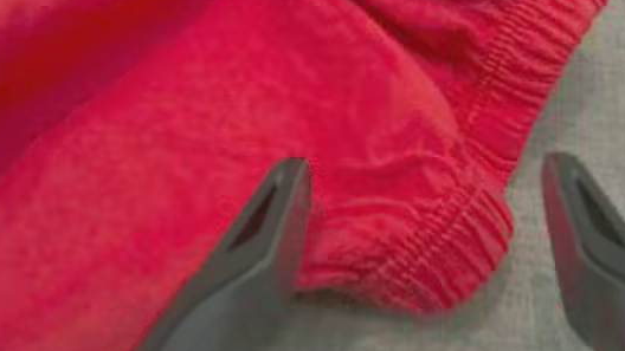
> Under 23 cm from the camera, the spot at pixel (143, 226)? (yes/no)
Yes.
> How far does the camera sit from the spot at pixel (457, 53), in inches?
~5.3 in.
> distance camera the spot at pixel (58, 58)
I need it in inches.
~5.8 in.
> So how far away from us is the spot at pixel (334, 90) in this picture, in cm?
~13.7 cm.
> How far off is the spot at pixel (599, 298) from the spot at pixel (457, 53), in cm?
~7.3 cm.
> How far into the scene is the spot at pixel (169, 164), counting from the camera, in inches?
~5.6 in.
